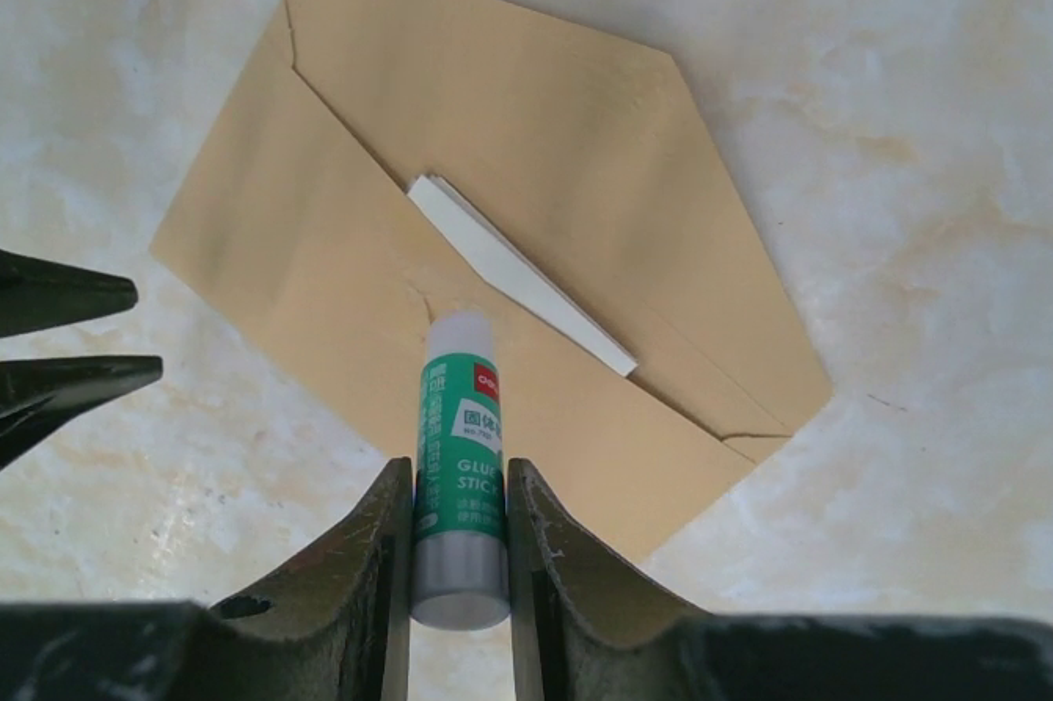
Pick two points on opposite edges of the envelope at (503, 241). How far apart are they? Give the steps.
Real size ≈ 22.5 cm
Edge pixels: (231, 95), (816, 409)
Size in pixels = √((816 − 231)² + (409 − 95)²) = 664 px
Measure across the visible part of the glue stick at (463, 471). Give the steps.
Real size ≈ 1.6 cm
Edge pixels: (418, 471), (501, 471)
Size in pixels = 501 − 418 = 83 px
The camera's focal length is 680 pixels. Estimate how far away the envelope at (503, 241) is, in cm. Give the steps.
Depth = focal length × real size / size in pixels = 680 × 22.5 / 664 = 23.0 cm
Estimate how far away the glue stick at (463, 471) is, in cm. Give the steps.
Depth = focal length × real size / size in pixels = 680 × 1.6 / 83 = 13.1 cm
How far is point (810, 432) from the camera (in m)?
0.224
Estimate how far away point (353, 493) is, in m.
0.277
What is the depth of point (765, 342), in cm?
21.8
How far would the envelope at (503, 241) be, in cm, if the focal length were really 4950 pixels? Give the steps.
Depth = focal length × real size / size in pixels = 4950 × 22.5 / 664 = 167.7 cm
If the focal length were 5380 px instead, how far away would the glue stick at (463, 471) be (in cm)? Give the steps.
Depth = focal length × real size / size in pixels = 5380 × 1.6 / 83 = 103.7 cm
